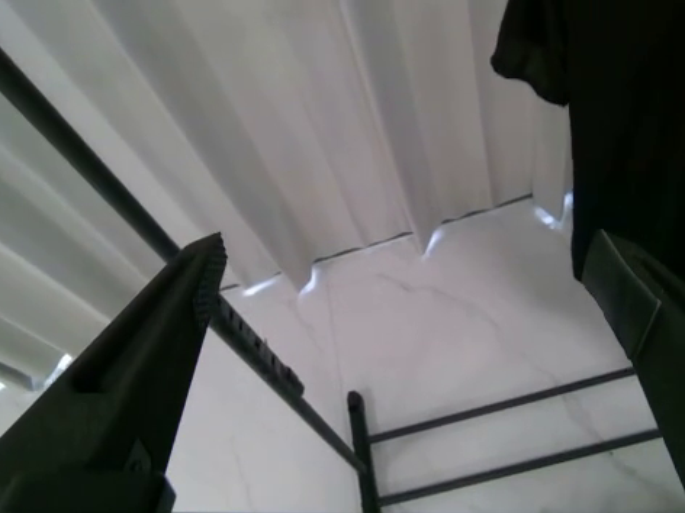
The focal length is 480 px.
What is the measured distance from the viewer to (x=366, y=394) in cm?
122.0

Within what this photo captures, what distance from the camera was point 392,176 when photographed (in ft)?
4.223

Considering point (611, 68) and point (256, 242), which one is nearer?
point (611, 68)

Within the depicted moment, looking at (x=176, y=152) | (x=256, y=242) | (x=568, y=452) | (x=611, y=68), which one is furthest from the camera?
(x=256, y=242)

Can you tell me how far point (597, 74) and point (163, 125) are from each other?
0.919 metres

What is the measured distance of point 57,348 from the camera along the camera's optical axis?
1528mm

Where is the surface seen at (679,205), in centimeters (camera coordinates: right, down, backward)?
(35.8, -5.5, -47.8)

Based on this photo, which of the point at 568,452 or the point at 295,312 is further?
the point at 295,312

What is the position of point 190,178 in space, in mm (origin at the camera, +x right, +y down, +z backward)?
(-379, -195, -1215)

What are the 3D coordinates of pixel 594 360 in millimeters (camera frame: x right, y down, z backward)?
(607, 250, -1097)

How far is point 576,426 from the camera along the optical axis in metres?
1.021

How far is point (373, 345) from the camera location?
130.0cm

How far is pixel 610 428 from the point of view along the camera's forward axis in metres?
0.999

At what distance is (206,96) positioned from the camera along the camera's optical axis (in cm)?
106.0

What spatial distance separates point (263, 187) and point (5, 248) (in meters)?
0.660

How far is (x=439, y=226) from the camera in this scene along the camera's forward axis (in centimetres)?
147.3

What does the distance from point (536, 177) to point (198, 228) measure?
975mm

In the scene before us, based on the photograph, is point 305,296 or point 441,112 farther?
point 305,296

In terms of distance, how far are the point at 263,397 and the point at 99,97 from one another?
2.721 ft

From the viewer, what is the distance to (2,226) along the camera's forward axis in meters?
1.187

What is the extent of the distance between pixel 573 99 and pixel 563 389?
802mm

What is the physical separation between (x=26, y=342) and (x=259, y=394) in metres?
0.768

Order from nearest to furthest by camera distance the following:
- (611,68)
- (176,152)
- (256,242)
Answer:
(611,68), (176,152), (256,242)
